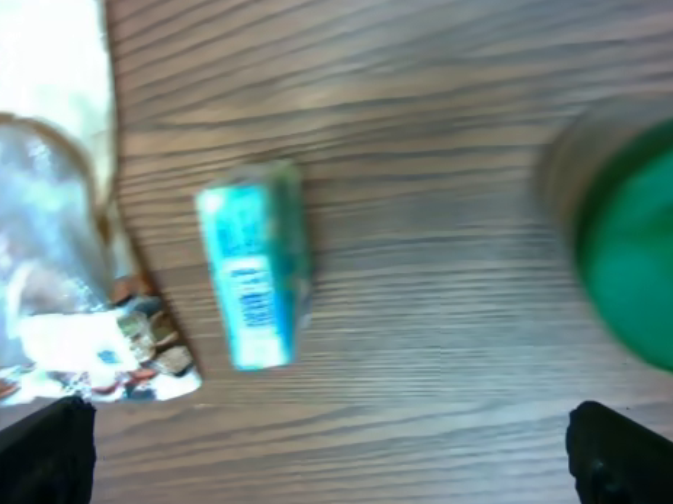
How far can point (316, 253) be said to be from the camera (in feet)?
0.734

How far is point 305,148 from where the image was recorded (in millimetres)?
206

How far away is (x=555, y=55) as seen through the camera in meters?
0.172

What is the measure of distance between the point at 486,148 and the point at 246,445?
0.215 metres

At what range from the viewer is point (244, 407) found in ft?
0.886

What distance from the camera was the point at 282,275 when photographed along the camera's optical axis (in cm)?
18.0

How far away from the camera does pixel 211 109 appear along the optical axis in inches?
8.26

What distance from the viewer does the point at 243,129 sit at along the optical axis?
210 millimetres

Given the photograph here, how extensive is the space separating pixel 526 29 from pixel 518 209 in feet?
0.226

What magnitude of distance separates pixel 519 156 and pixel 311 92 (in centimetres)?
8.9

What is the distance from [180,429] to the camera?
28.9cm

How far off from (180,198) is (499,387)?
0.590ft

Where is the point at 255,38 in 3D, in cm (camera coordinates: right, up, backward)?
(-3.4, 8.8, -19.4)

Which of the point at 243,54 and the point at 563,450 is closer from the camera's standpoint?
the point at 243,54

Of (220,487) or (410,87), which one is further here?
(220,487)

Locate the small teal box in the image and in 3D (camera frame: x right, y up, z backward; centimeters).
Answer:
[253,275], at (-3.0, -0.9, -17.5)

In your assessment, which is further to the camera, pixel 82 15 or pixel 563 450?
pixel 563 450

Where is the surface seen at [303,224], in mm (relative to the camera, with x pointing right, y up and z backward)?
(-15, 13, -215)
